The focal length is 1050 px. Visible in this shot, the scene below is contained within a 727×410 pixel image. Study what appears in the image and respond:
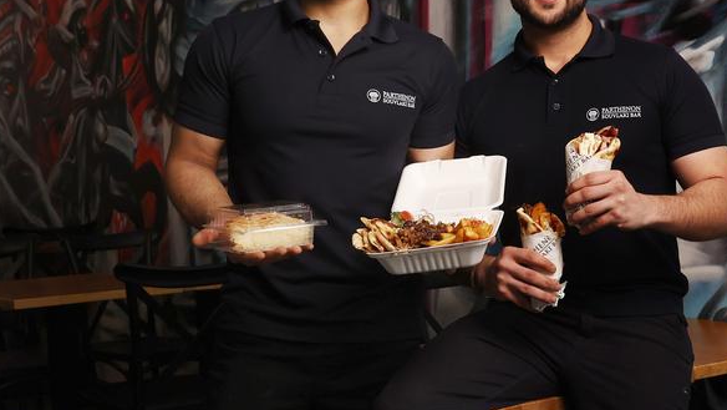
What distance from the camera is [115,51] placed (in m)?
5.74

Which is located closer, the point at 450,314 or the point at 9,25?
the point at 450,314

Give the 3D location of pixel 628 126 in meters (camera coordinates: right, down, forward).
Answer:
(0.52, -0.16, 2.05)

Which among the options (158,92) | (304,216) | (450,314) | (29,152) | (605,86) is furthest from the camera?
(29,152)

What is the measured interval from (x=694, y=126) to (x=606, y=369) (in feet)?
1.66

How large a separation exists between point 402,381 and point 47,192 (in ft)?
16.5

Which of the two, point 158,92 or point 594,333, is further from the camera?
point 158,92

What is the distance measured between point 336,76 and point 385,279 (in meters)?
0.38

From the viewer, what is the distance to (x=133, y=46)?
18.3 feet

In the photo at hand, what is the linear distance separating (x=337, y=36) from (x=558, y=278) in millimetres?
617

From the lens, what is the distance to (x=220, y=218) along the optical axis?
1713mm

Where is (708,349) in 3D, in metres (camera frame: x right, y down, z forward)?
(0.81, 0.34, 2.37)

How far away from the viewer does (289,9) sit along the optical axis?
6.56ft

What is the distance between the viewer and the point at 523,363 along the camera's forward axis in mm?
1951

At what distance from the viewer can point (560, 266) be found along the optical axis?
1.82m

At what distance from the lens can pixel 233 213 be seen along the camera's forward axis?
171 centimetres

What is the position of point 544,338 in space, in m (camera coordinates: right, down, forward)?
(0.35, 0.25, 1.97)

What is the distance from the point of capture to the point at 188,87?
202 centimetres

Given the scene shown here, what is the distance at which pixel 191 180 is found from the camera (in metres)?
1.99

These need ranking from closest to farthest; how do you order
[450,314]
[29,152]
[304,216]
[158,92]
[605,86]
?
1. [304,216]
2. [605,86]
3. [450,314]
4. [158,92]
5. [29,152]

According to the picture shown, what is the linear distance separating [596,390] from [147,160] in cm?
397

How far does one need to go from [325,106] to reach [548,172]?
49 cm

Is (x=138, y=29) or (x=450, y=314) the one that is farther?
(x=138, y=29)
